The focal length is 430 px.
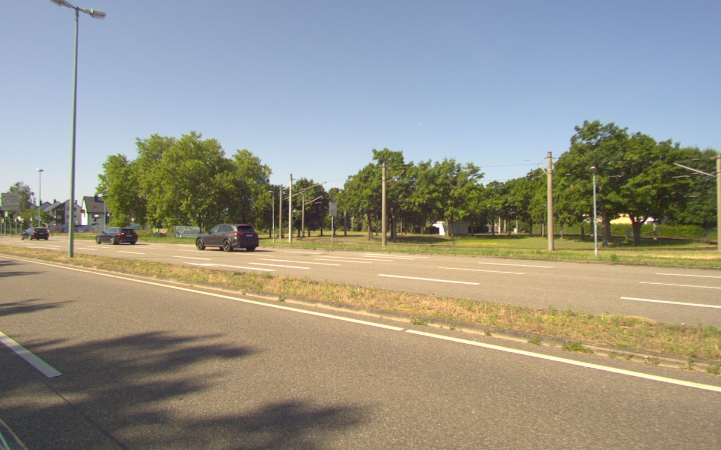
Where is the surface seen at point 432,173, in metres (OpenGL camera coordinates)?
(7.16, 4.96, -43.10)

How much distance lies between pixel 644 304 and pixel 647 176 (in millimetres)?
42690

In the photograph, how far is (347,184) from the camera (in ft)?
185

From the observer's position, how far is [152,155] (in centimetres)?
6759

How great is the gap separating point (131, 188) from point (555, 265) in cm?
6698

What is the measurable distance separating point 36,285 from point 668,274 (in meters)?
18.7

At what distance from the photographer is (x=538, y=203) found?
76.7 metres

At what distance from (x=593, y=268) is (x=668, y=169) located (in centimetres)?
3366

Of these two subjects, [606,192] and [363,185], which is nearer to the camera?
[606,192]

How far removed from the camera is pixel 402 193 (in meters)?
48.8

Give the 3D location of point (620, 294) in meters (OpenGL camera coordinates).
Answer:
(5.51, -1.43, -9.49)

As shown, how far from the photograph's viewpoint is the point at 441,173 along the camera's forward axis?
43587 mm

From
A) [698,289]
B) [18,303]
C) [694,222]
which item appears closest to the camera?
[18,303]

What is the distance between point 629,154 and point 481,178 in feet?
43.4

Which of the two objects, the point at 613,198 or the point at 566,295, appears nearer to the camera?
the point at 566,295

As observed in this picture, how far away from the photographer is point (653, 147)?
148 feet

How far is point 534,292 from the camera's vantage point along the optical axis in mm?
9573

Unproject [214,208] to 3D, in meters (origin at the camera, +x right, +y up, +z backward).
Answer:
(-20.81, 2.27, -59.69)

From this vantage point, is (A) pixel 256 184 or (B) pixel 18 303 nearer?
(B) pixel 18 303

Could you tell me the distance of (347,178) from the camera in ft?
186

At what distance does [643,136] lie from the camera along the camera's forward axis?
148ft

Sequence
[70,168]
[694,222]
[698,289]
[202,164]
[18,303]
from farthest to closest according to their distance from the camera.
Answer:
[694,222] > [202,164] > [70,168] > [698,289] > [18,303]

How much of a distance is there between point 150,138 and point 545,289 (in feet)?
233
